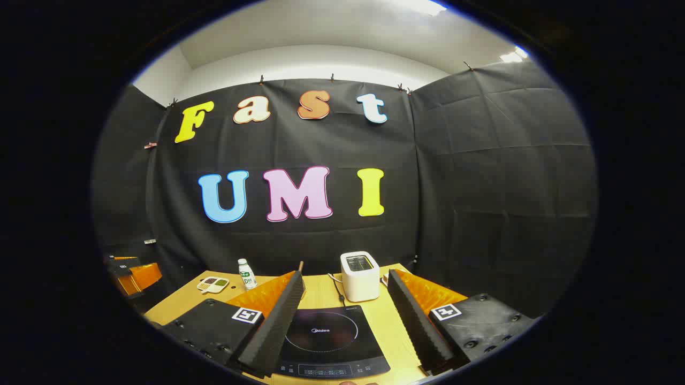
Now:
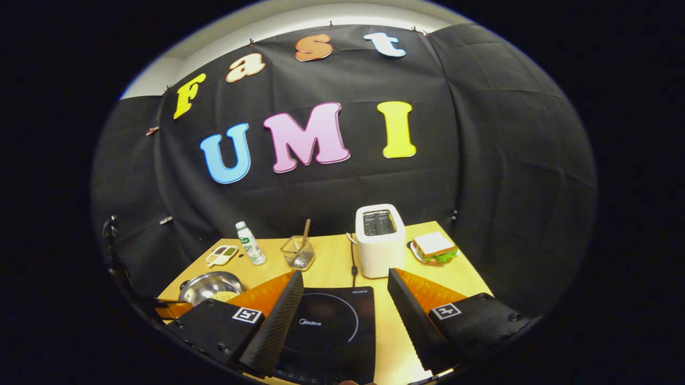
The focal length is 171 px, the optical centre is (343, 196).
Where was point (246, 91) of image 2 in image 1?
[251, 137]
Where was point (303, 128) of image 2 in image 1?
[296, 186]
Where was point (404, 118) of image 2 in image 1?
[377, 183]
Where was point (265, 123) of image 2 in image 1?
[265, 175]
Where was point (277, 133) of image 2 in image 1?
[274, 187]
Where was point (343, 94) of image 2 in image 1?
[332, 159]
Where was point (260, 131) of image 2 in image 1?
[259, 182]
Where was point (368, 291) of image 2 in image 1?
[358, 308]
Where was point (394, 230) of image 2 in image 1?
[371, 267]
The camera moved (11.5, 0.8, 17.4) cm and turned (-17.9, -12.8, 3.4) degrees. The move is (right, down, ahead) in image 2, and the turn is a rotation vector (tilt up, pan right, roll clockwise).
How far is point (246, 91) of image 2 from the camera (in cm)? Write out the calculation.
Same point in image 1: (251, 137)
Lens distortion: too large to triangulate
Depth by eye ≈ 59.8 cm
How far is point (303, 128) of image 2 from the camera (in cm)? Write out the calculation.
Same point in image 1: (296, 186)
Lens distortion: too large to triangulate
Depth by eye ≈ 69.5 cm
